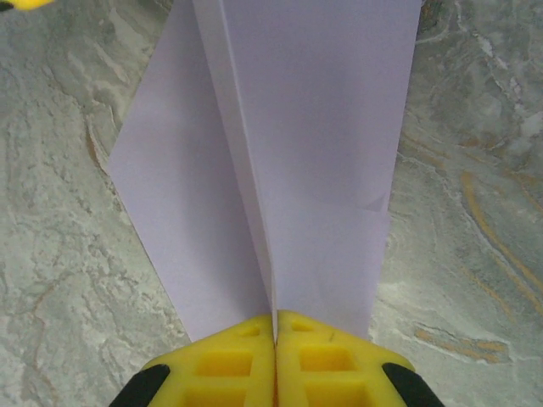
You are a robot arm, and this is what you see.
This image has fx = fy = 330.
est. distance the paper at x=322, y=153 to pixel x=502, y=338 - 2.9 inches
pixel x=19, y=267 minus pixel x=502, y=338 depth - 1.0 inches
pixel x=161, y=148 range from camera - 4.7 inches
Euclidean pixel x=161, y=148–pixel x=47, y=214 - 1.9 inches
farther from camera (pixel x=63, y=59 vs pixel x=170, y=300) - pixel x=63, y=59
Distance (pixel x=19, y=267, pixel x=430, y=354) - 5.3 inches
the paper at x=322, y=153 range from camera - 4.3 inches
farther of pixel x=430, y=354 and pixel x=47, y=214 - pixel x=47, y=214
